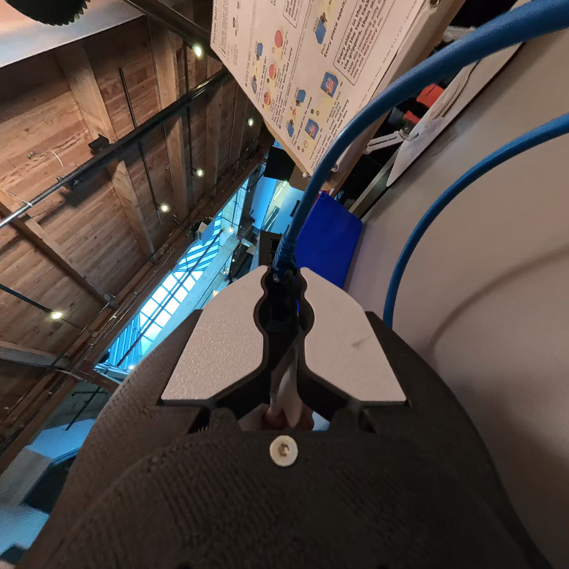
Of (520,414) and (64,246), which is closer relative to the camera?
(520,414)

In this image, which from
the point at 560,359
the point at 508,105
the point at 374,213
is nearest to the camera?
the point at 560,359

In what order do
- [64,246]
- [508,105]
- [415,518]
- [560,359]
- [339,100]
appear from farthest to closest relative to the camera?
[64,246] → [339,100] → [508,105] → [560,359] → [415,518]

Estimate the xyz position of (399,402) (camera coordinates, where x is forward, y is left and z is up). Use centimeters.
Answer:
(6.3, -3.1, -3.1)

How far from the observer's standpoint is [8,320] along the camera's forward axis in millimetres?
3107

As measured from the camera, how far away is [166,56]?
9.844ft

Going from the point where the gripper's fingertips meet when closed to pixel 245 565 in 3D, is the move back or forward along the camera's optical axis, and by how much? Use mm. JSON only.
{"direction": "back", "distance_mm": 108}

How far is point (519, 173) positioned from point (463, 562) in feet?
0.704

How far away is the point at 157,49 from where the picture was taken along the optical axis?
296.6 cm

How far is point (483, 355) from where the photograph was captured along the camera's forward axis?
11.9cm

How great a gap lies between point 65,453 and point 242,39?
20.515ft

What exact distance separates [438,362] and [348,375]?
0.340 feet

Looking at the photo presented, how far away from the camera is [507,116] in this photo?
20.8 cm

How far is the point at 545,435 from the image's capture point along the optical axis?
0.084m

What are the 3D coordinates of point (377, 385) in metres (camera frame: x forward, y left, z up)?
(0.067, -0.026, -0.028)

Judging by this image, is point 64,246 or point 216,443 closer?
point 216,443

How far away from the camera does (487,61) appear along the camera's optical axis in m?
0.305

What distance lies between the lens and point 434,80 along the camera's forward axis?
6.6 centimetres

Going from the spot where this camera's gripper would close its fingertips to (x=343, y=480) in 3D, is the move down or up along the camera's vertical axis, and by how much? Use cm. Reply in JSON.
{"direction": "down", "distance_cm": 4.6}

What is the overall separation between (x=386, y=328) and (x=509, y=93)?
0.969 ft

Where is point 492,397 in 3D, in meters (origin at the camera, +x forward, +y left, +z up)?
(0.105, -0.092, -0.050)

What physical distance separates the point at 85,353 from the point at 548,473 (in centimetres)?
588.9

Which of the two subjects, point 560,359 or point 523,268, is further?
point 523,268

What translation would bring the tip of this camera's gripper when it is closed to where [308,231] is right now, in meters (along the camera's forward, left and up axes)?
(0.252, -0.039, 0.080)

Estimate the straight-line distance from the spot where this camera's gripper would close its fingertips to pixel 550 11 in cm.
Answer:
12.0

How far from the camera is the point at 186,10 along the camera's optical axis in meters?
3.133

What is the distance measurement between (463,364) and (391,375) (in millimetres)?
86
